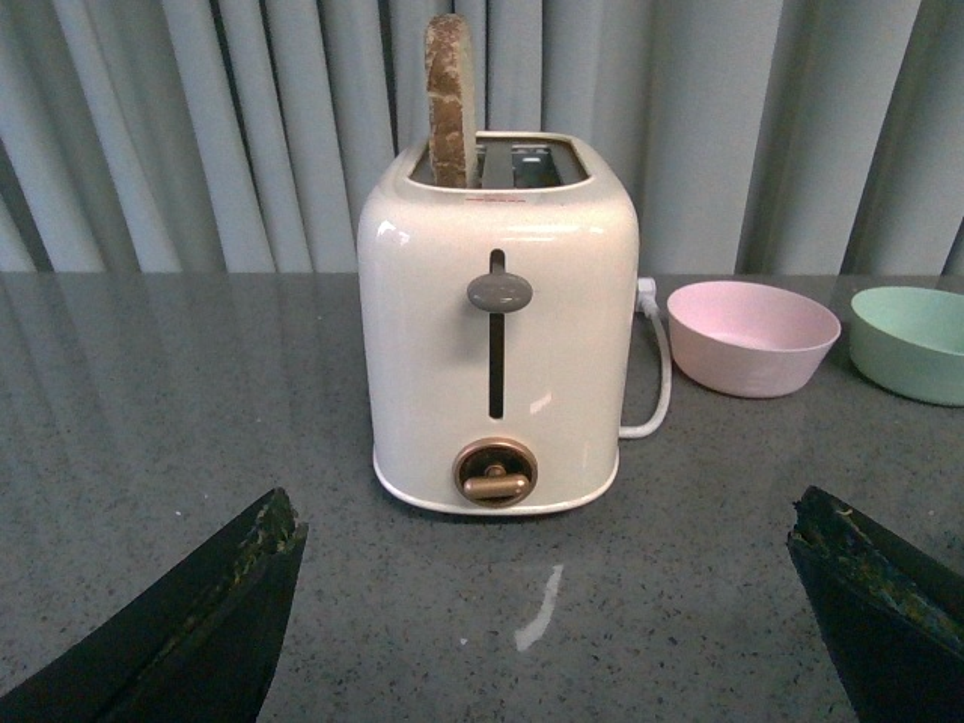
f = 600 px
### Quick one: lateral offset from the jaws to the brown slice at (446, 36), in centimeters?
left: 2.5

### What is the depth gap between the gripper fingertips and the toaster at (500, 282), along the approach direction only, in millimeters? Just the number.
125

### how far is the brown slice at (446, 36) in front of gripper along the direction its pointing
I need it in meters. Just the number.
0.241

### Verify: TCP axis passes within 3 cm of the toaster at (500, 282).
Yes.

